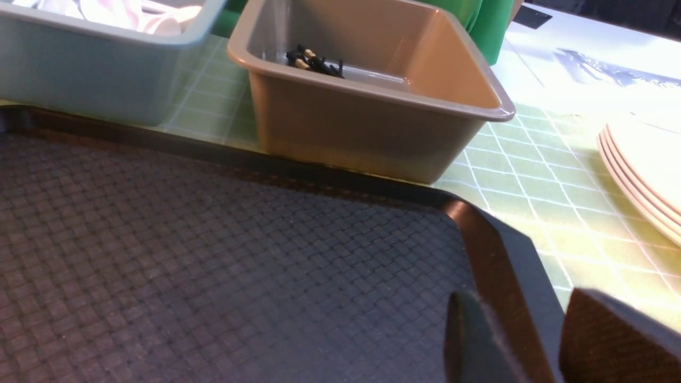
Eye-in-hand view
[INFO] which nearer the spot at pixel <306, 125> or the spot at pixel <161, 254>: The spot at pixel <161, 254>
[INFO] shallower of the spot at pixel <529, 188> and the spot at pixel <127, 105>: The spot at pixel <127, 105>
[INFO] less depth (the spot at pixel <277, 85> vs the spot at pixel <302, 320>): The spot at pixel <302, 320>
[INFO] measured depth of the spot at pixel <348, 202>: 363 mm
[INFO] spatial distance the spot at pixel <529, 188> to the spot at pixel <127, 105>: 347 mm
[INFO] straight-line distance the spot at pixel <306, 125> to the spot at pixel <302, 320>: 148 mm
[INFO] 3D dist the spot at pixel <277, 85> to the spot at pixel <161, 254>: 133 mm
